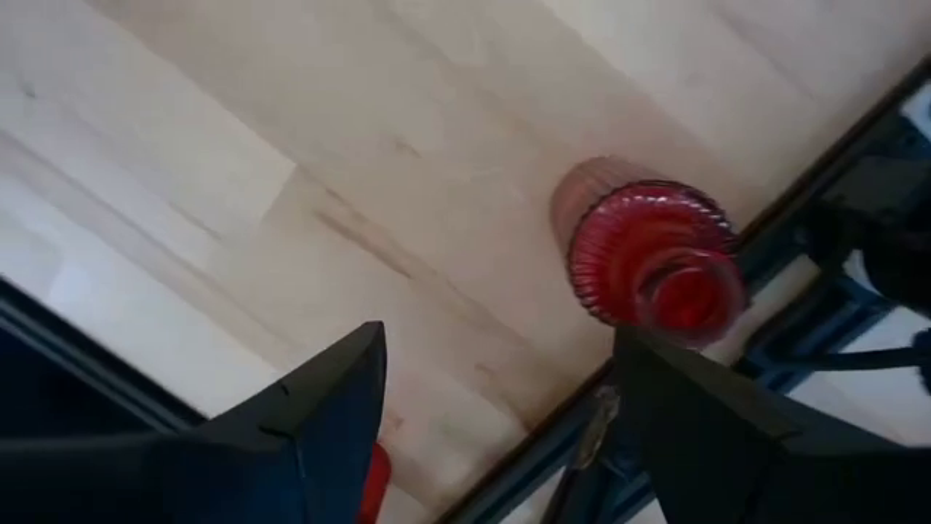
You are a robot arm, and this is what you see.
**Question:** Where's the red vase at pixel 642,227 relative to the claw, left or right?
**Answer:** Right

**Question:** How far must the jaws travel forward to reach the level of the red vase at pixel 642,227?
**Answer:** About 5.1 centimeters

